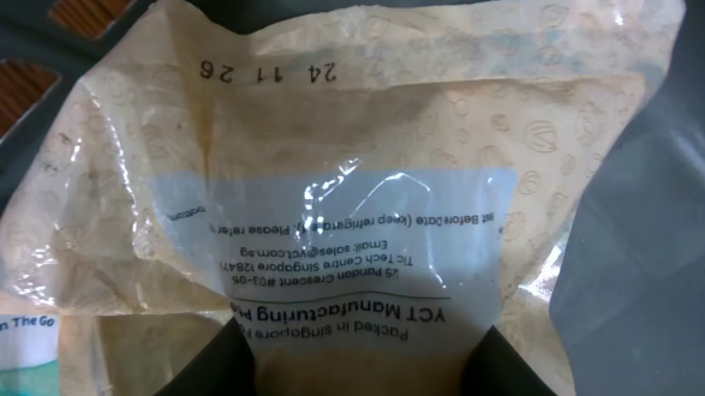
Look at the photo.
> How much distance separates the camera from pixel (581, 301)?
Somewhere near 106 mm.
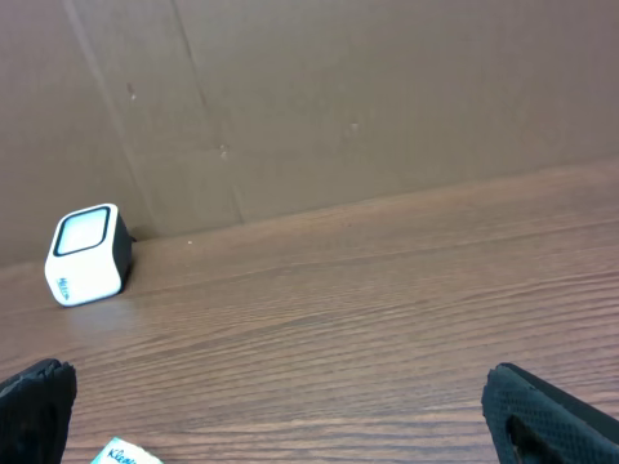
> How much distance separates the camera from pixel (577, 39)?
Somewhere near 526 mm.
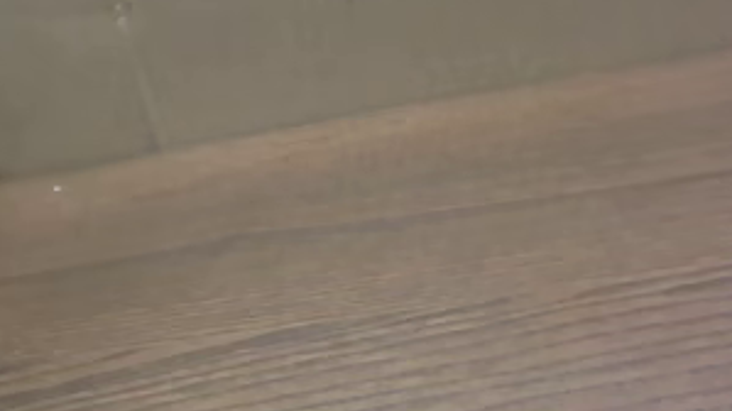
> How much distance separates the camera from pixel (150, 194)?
Somewhere near 573 mm.
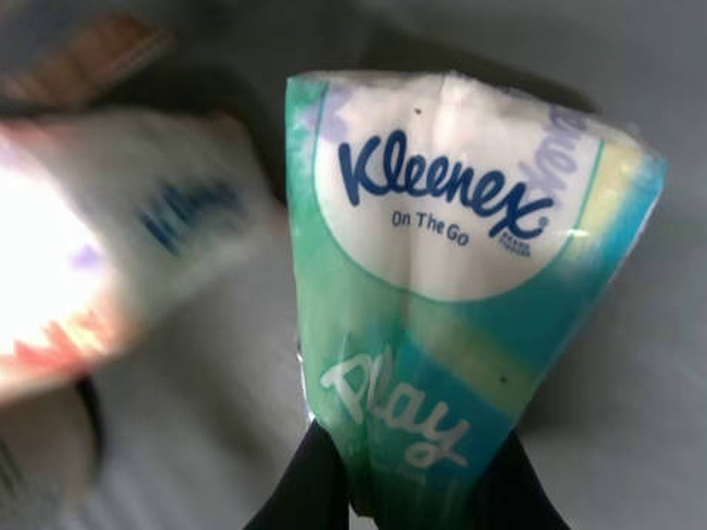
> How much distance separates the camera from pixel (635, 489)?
Somewhere near 94 mm.
